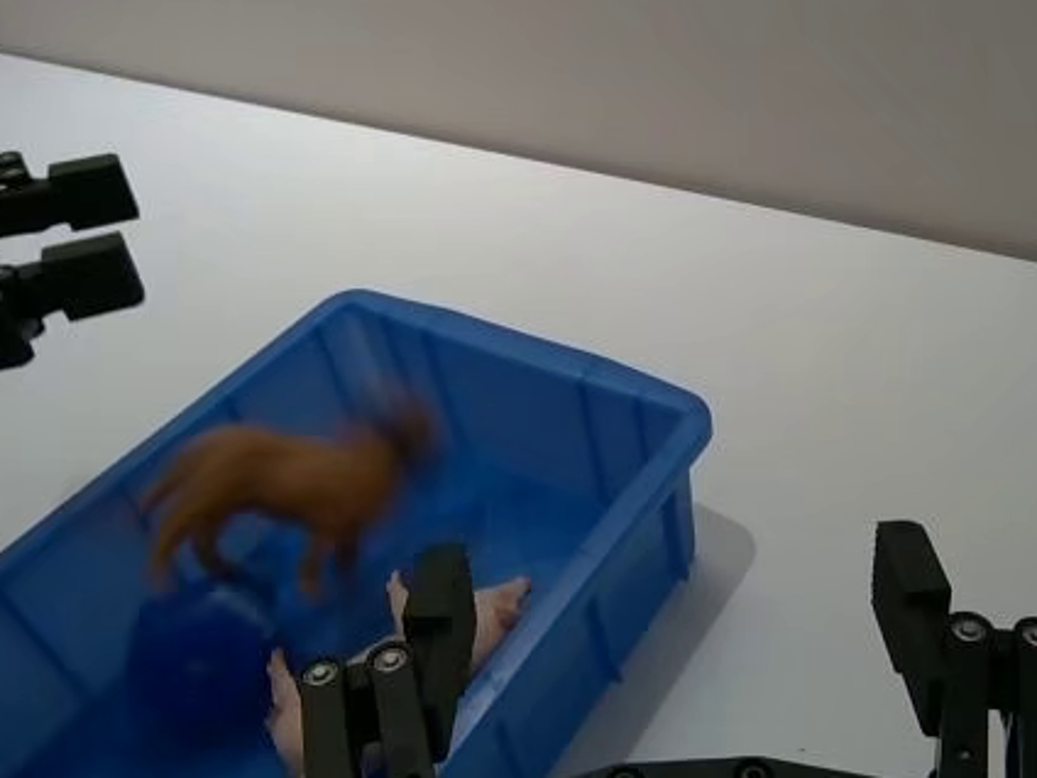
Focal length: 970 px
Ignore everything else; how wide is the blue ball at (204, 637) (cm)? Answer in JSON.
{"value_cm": 4.6}

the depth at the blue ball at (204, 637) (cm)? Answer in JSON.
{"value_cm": 31.8}

